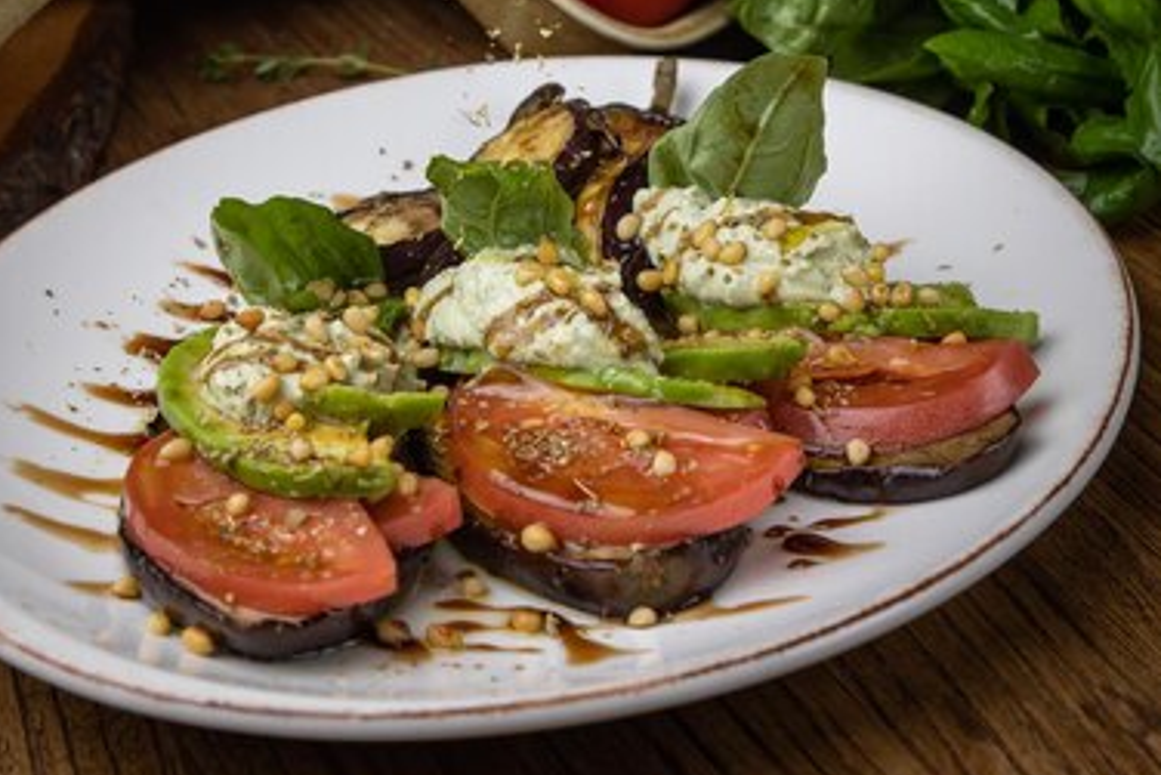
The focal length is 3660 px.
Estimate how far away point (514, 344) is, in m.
0.783
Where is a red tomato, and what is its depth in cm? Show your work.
Position in the image: (609, 461)
Edge pixels: (449, 443), (788, 483)
Span in the image = sqrt((788 - 449)^2 + (483 - 443)^2) = 341 px
True span ≈ 7.0 cm
Depth = focal length * true span / span in the image = 3660 * 7.0 / 341 = 75.1 cm
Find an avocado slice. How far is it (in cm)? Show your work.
Position in the image: (866, 319)
Edge pixels: (671, 313), (1039, 322)
Span in the image = sqrt((1039 - 671)^2 + (322 - 313)^2) = 368 px
True span ≈ 8.0 cm
Depth = focal length * true span / span in the image = 3660 * 8.0 / 368 = 79.6 cm
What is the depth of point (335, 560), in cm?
72.5
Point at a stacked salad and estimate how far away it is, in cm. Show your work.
Position in the image: (554, 372)
Edge pixels: (128, 477), (1029, 316)
Span in the image = sqrt((1029 - 128)^2 + (477 - 316)^2) = 915 px
True span ≈ 19.4 cm
Depth = focal length * true span / span in the image = 3660 * 19.4 / 915 = 77.6 cm
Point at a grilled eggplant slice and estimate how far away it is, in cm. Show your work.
Position in the image: (257, 625)
Edge pixels: (146, 600), (396, 609)
Span in the image = sqrt((396 - 146)^2 + (609 - 600)^2) = 250 px
True span ≈ 4.9 cm
Depth = focal length * true span / span in the image = 3660 * 4.9 / 250 = 71.7 cm
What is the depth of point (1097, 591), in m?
0.790
